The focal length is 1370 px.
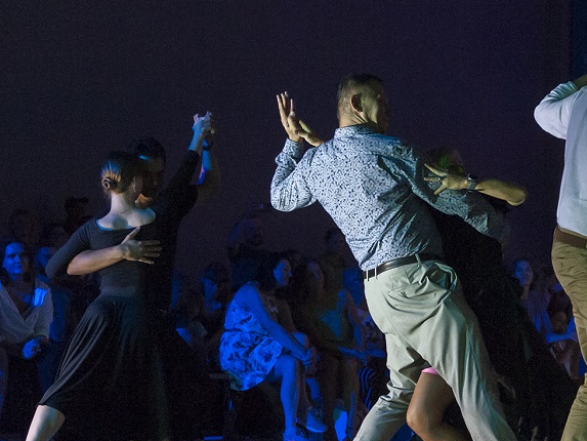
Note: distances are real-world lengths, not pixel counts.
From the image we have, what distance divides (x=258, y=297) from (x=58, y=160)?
4063mm

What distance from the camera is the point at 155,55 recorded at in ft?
44.0

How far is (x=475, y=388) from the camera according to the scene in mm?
4670

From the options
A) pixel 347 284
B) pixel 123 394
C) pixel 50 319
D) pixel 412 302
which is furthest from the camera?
pixel 347 284

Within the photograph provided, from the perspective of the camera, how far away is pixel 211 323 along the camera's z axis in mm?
9959

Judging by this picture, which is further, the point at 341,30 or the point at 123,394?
the point at 341,30

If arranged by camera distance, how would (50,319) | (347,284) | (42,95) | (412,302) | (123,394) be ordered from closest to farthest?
(412,302), (123,394), (50,319), (347,284), (42,95)

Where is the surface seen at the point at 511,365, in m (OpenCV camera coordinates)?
(0.89, 0.59, 5.54)

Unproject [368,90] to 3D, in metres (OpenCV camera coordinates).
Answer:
(0.27, -0.47, 5.02)

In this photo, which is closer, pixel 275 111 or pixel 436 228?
pixel 436 228

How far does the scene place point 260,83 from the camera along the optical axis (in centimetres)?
1416

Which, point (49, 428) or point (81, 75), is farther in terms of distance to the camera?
point (81, 75)

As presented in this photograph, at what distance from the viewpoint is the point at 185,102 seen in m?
13.6

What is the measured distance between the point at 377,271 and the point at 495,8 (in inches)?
472

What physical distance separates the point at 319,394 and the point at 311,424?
1.04 feet

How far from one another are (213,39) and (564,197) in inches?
386

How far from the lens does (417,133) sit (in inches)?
603

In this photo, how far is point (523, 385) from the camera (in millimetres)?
5709

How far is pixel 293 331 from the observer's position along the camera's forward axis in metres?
9.53

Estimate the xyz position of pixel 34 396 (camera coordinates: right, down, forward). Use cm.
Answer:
(-164, 112, 887)

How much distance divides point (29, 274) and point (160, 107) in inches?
180

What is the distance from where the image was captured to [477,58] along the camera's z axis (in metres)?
16.0

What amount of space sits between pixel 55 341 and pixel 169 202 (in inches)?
126
